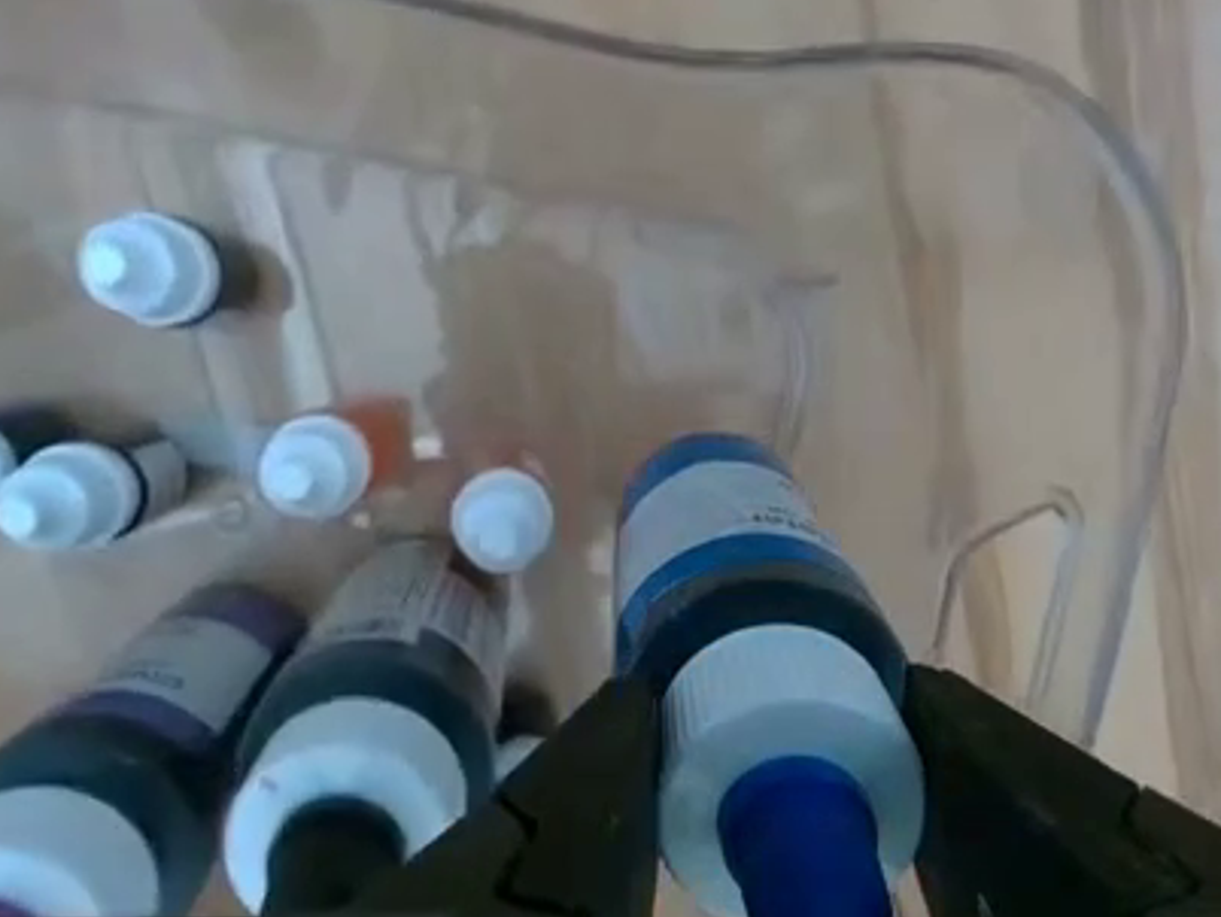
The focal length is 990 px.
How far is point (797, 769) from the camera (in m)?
0.09
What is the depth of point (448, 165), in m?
0.19
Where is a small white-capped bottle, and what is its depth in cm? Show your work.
Location: (86, 490)
Opposite edges: (89, 441), (92, 544)
Apparent size = sqrt((92 - 89)**2 + (544 - 441)**2) = 103 px
Actual size ~ 1.8 cm
Depth = focal length * actual size / apparent size = 990 * 1.8 / 103 = 17.3 cm
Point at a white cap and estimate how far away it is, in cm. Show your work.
Location: (147, 259)
Opposite edges: (128, 317), (172, 220)
Apparent size = sqrt((172 - 128)**2 + (317 - 220)**2) = 107 px
Actual size ~ 1.8 cm
Depth = focal length * actual size / apparent size = 990 * 1.8 / 107 = 16.7 cm
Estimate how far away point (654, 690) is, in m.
0.10
